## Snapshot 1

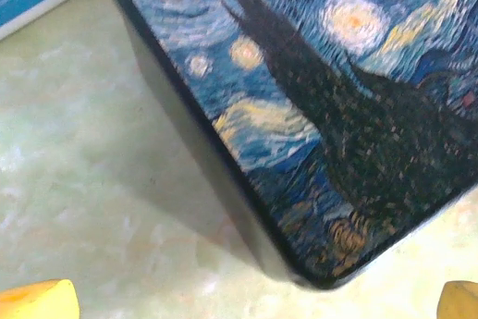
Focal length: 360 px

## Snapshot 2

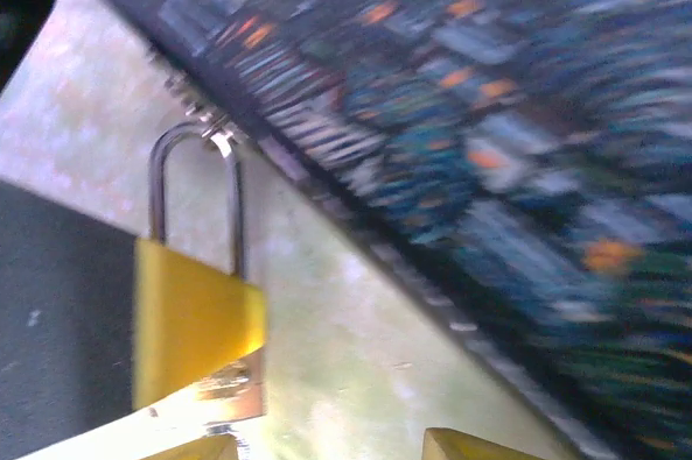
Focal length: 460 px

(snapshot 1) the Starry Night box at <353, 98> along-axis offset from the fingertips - 8.1 cm
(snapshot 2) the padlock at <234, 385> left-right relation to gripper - left
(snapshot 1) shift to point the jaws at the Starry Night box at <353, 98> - right 4.1 cm, up 2.1 cm
